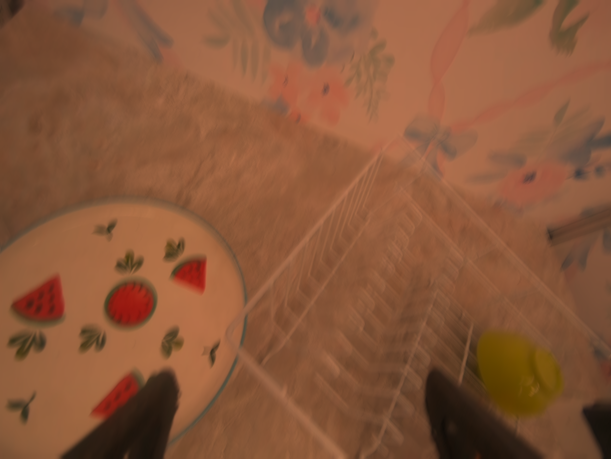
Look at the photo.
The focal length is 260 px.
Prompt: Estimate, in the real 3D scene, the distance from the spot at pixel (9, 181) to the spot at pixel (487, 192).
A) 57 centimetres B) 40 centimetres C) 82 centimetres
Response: C)

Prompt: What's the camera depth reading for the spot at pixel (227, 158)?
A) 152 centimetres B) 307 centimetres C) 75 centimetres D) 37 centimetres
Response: D)

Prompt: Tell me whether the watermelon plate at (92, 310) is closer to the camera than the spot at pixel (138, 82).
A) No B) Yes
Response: B)

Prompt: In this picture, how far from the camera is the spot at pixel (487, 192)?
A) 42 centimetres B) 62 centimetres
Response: B)

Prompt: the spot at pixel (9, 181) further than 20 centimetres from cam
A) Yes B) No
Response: A)

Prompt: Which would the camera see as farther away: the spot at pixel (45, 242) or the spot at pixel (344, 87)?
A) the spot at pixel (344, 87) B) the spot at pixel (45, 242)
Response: A)

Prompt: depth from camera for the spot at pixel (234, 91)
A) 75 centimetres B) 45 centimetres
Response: B)

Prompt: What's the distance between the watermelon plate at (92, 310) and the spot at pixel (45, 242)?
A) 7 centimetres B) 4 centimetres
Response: A)

